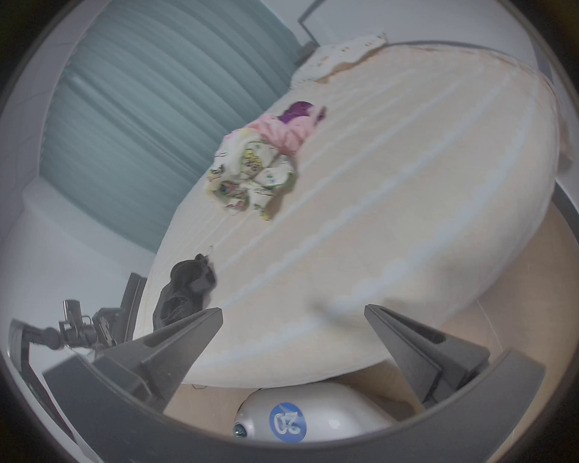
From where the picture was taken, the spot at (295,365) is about 5in away.
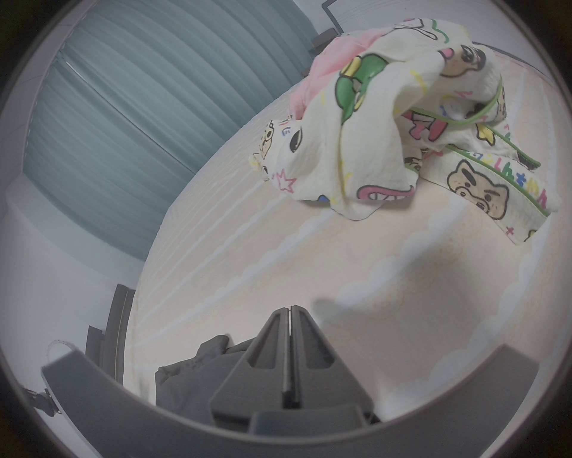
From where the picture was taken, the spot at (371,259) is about 4in away.
